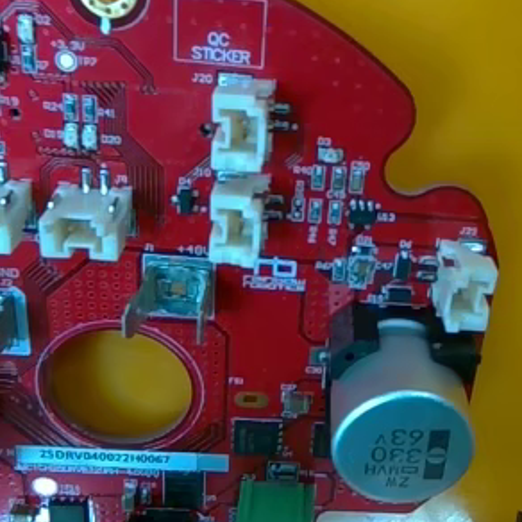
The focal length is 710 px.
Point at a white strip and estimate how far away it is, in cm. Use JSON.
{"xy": [117, 460], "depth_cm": 9.4}
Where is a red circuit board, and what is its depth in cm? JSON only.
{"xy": [185, 240], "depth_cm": 8.1}
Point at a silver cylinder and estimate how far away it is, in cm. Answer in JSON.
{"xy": [399, 446], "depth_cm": 7.5}
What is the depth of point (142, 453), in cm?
9.4
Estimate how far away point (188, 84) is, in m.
0.074
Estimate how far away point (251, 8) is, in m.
0.072
